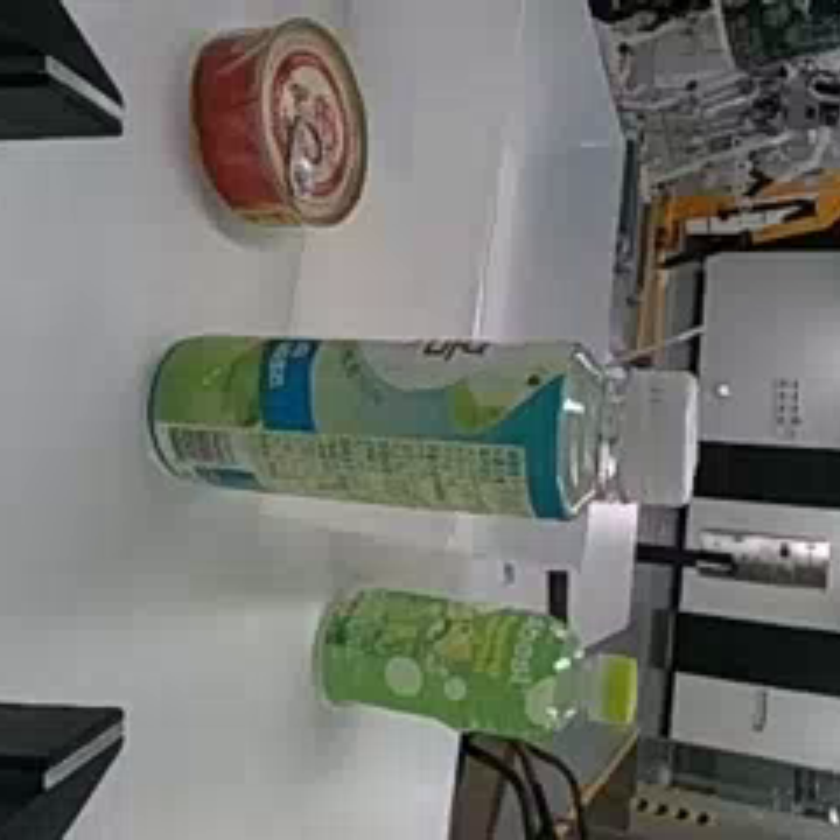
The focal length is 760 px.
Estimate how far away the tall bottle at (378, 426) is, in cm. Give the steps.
Real size ≈ 18.7 cm
Opposite edges: (151, 419), (693, 436)
Apparent size = √((693 - 151)² + (436 - 419)²) = 542 px
Depth = focal length × real size / apparent size = 760 × 18.7 / 542 = 26.2 cm
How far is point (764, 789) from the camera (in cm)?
941.6
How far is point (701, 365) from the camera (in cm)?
968.1
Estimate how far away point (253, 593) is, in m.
0.34
